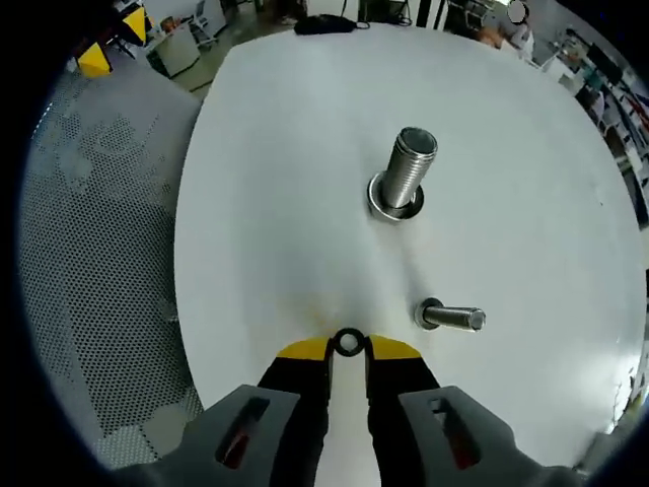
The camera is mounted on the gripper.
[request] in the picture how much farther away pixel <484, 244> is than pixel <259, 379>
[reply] About 23 millimetres.
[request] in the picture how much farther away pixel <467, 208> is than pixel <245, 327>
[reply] About 21 millimetres.
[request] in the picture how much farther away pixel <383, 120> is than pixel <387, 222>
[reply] About 30 millimetres.
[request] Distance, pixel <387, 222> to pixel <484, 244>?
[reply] My estimate is 81 millimetres.
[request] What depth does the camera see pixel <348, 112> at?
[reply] The camera is 177 millimetres from pixel <348, 112>.
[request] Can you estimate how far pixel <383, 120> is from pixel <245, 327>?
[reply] Looks like 206 millimetres.
